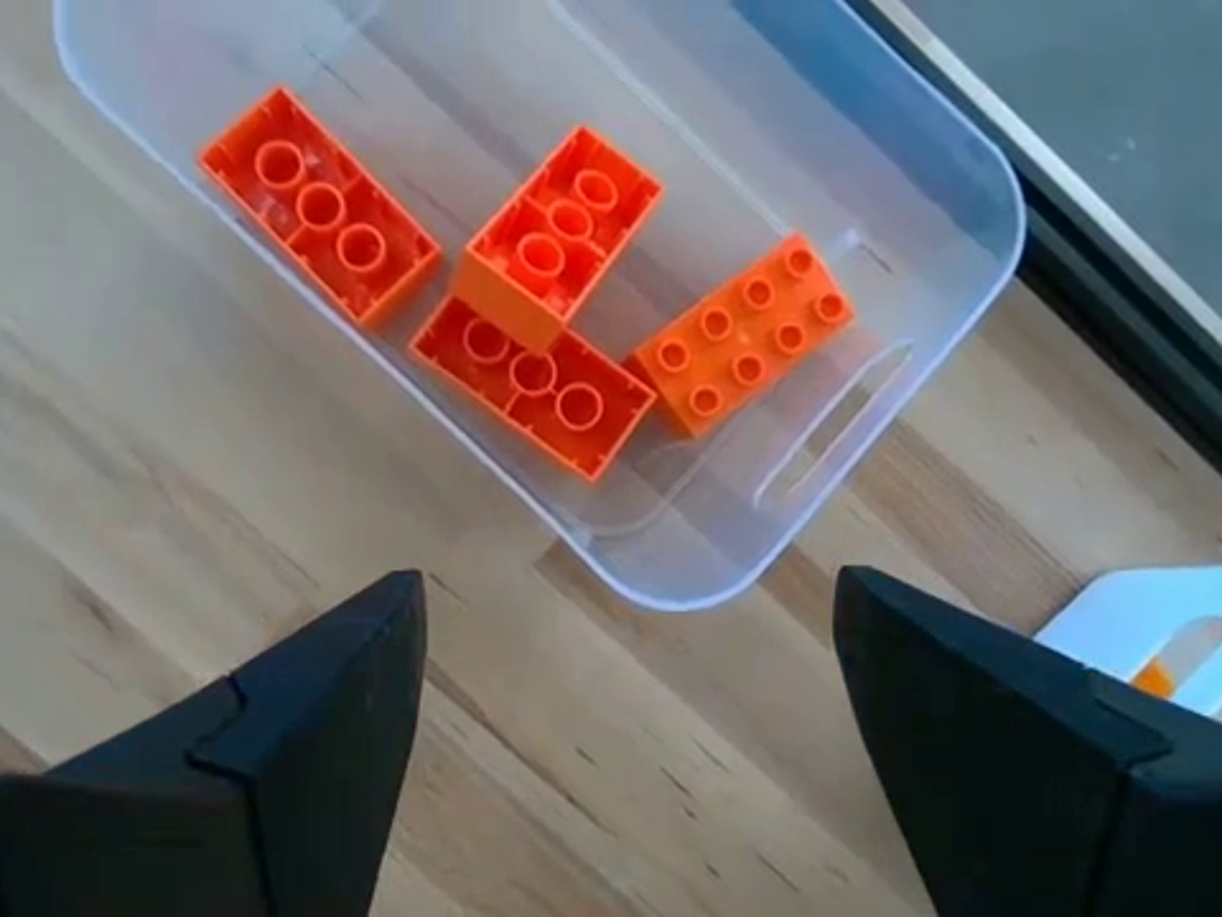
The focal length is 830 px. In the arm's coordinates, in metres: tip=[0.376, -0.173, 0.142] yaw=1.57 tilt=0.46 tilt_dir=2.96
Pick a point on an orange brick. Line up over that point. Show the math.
Orange brick: at (757, 327)
Going straight down, the gripper lands at: (548, 560)
Offset right in the image ≈ 0.061 m
Offset up in the image ≈ 0.071 m
Image right, in the arm's axes = (cos(yaw), sin(yaw)) = (cos(1.57), sin(1.57)) = (0.001, 1.000)
Image up, in the arm's axes = (-sin(yaw), cos(yaw)) = (-1.000, 0.001)
Move = offset right · image right + offset up · image up = 0.061 · (0.001, 1.000) + 0.071 · (-1.000, 0.001) = (-0.071, 0.061) m
Goal = tip + move = (0.376, -0.173) + (-0.071, 0.061) = (0.305, -0.112) m
Length of the move = √((-0.071)² + 0.061²) = 0.094 m
Lined up before moving (within 0.02 m)? 0.094 ≥ 0.02, so no
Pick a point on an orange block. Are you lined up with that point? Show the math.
Orange block: at (344, 230)
Going straight down, the gripper lands at: (548, 560)
Offset right in the image ≈ -0.061 m
Offset up in the image ≈ 0.093 m
Image right, in the arm's axes = (cos(yaw), sin(yaw)) = (cos(1.57), sin(1.57)) = (0.001, 1.000)
Image up, in the arm's axes = (-sin(yaw), cos(yaw)) = (-1.000, 0.001)
Move = offset right · image right + offset up · image up = -0.061 · (0.001, 1.000) + 0.093 · (-1.000, 0.001) = (-0.093, -0.061) m
Goal = tip + move = (0.376, -0.173) + (-0.093, -0.061) = (0.283, -0.234) m
Length of the move = √((-0.093)² + (-0.061)²) = 0.111 m
Lined up (within 0.02 m)? 0.111 ≥ 0.02, so no
